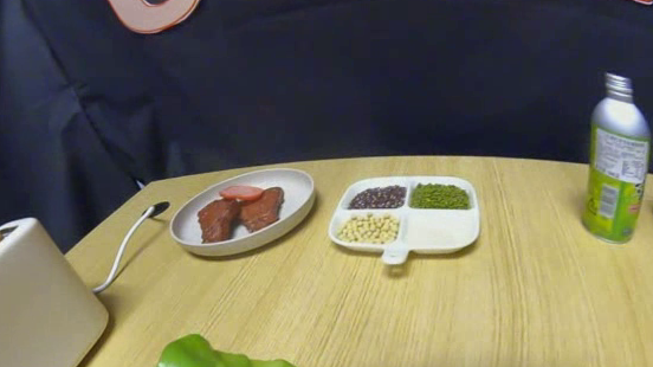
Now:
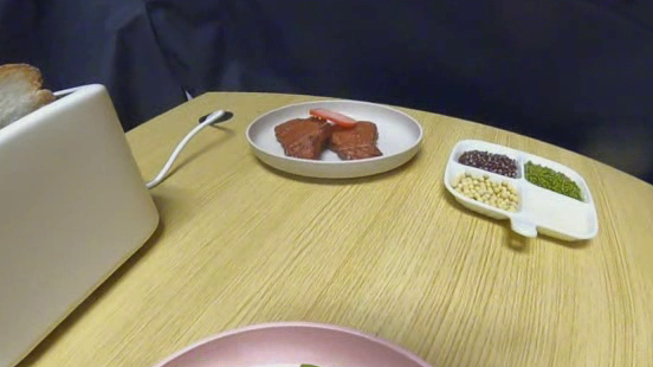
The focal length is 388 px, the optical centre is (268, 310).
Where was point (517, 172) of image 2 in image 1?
[403, 200]
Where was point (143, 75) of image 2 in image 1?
[94, 171]
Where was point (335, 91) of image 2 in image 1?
[255, 157]
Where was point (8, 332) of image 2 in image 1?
out of view
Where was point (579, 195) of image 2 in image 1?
[465, 203]
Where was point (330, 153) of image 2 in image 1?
[241, 228]
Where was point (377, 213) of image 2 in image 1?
[274, 275]
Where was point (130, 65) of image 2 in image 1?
[80, 164]
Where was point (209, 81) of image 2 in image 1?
[155, 166]
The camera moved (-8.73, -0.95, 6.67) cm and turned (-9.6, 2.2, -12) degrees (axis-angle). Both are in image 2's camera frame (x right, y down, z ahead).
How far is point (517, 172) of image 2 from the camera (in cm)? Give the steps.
Same point in image 1: (403, 200)
Lens distortion: too large to triangulate
Estimated depth ~ 31.1 cm
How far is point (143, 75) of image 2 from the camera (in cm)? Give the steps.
Same point in image 1: (94, 171)
Lens distortion: too large to triangulate
Estimated depth ~ 79.3 cm
